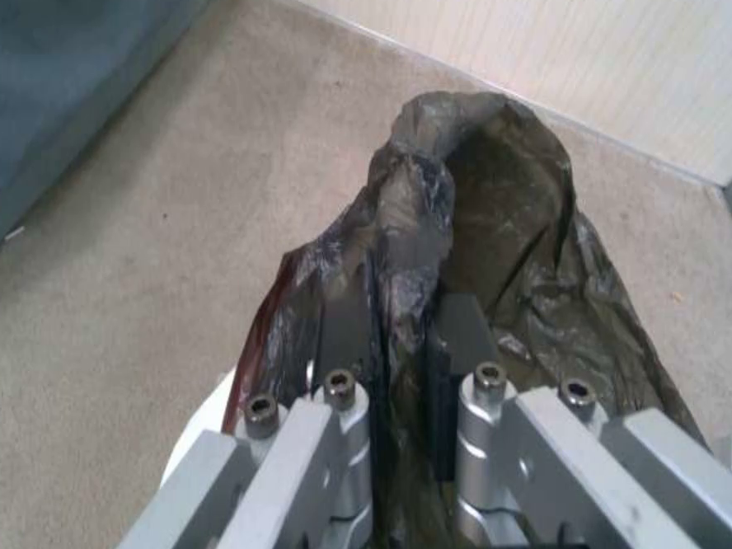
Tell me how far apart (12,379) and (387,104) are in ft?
2.148

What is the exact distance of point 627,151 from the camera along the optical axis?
929mm

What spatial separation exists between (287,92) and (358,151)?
6.38 inches

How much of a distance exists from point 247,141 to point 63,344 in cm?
34.2

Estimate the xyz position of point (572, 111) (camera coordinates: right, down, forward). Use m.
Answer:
(0.465, -0.275, 0.920)

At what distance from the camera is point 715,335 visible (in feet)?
2.264

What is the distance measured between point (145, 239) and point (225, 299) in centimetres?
12.6

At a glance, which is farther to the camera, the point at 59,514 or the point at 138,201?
the point at 138,201

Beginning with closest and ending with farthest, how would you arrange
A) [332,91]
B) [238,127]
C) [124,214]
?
[124,214] < [238,127] < [332,91]

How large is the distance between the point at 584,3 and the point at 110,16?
79.7 centimetres

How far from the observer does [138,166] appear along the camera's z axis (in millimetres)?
578

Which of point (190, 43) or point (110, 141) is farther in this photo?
point (190, 43)

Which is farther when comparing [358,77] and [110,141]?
[358,77]

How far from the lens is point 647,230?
79.7 centimetres

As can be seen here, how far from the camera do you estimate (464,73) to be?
0.920 meters

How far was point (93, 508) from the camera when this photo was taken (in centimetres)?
36.9

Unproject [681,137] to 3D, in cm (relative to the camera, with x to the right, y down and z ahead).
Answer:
(69.3, -22.6, 90.1)

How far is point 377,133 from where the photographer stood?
74.5cm

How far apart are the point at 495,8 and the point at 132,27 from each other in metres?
0.662

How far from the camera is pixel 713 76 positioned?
0.809 m

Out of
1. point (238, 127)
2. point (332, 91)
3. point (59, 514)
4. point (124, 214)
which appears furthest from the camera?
point (332, 91)

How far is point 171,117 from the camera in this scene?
2.098 feet

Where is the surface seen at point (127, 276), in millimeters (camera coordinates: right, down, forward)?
(-293, 2, 491)
